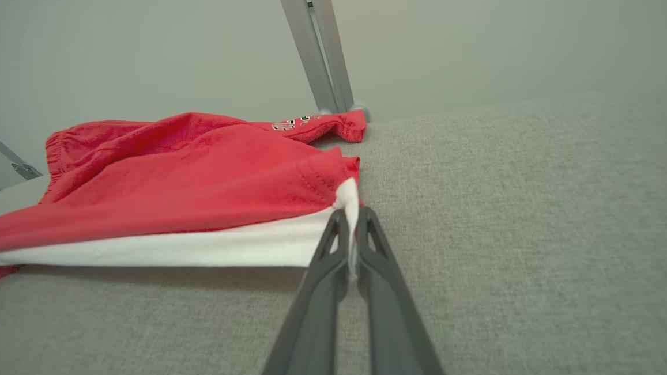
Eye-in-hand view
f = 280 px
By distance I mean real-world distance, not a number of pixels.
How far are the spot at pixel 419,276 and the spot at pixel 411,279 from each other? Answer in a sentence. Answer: The segment joining the spot at pixel 419,276 and the spot at pixel 411,279 has a length of 0.4 centimetres.
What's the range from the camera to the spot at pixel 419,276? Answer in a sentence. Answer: From where the picture was taken, the spot at pixel 419,276 is about 13.6 centimetres away.
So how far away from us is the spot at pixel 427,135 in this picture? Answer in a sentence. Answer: The camera is separated from the spot at pixel 427,135 by 22.6 centimetres.
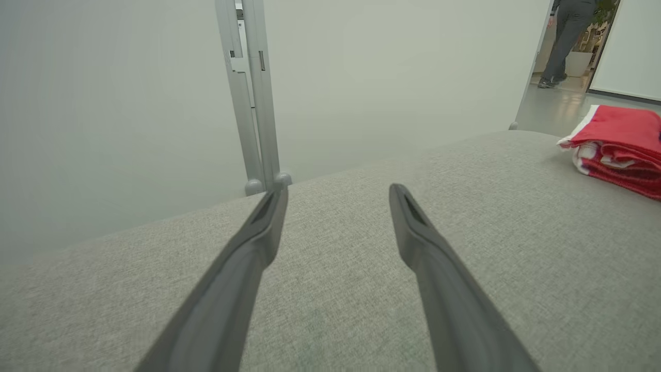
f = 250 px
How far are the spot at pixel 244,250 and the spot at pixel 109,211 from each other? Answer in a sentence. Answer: The segment joining the spot at pixel 244,250 and the spot at pixel 109,211 has a length of 53.8 centimetres.
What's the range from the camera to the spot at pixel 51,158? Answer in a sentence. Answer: From where the picture was taken, the spot at pixel 51,158 is about 38.1 centimetres away.
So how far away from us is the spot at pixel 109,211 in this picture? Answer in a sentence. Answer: The camera is separated from the spot at pixel 109,211 by 44.9 centimetres.
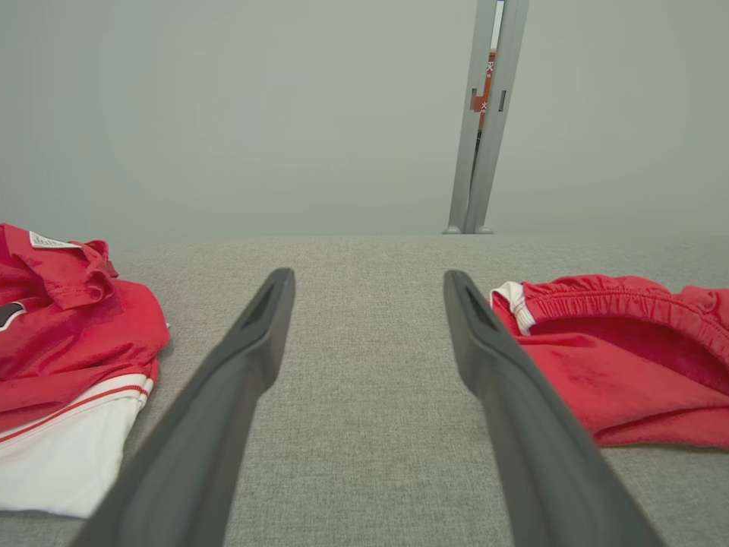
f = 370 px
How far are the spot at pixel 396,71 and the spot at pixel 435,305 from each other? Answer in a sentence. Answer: The segment joining the spot at pixel 396,71 and the spot at pixel 435,305 has a length of 45.9 centimetres.
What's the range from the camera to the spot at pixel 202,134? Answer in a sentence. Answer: From where the picture was taken, the spot at pixel 202,134 is about 64.2 centimetres away.
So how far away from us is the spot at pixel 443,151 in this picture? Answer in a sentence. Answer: The camera is separated from the spot at pixel 443,151 by 67.3 centimetres.
